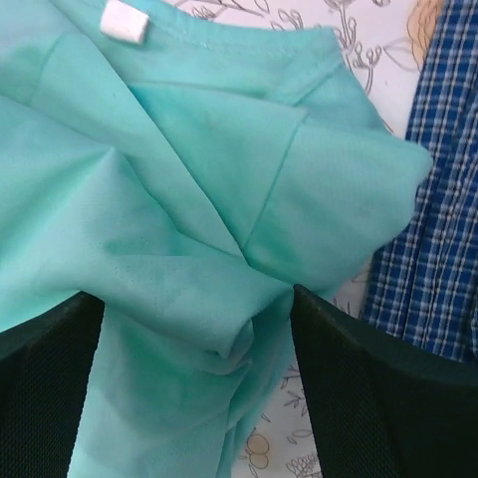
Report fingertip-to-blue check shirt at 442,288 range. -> 4 inches, roughly.
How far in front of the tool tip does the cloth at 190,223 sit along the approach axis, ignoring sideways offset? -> About 1 inch, forward only.
